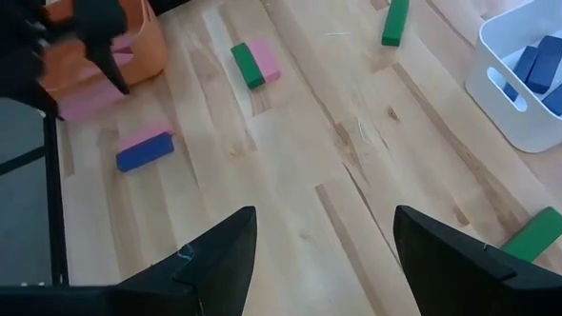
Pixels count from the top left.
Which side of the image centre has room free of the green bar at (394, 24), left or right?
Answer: Left.
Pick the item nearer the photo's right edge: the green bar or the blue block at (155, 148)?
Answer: The green bar.
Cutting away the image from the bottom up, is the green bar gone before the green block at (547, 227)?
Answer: No.
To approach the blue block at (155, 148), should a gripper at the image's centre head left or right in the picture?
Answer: Left.
